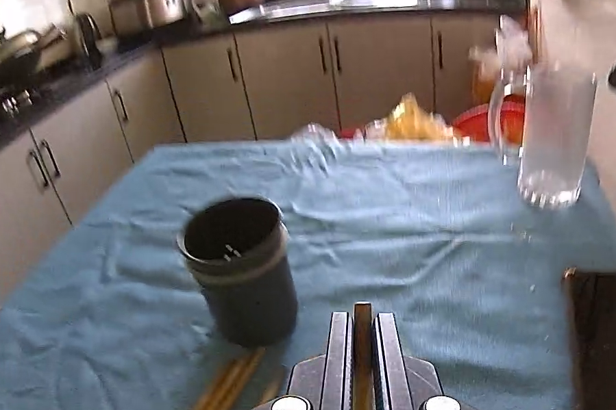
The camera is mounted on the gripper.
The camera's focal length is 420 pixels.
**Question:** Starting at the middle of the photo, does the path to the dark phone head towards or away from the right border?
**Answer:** towards

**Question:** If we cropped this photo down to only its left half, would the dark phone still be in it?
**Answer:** no

